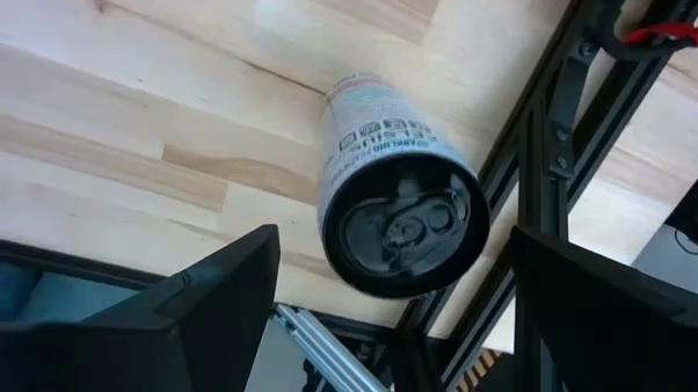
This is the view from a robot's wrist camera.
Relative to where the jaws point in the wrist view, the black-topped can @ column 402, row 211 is 5 millimetres up.
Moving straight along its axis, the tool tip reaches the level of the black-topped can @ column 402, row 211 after 13 millimetres.
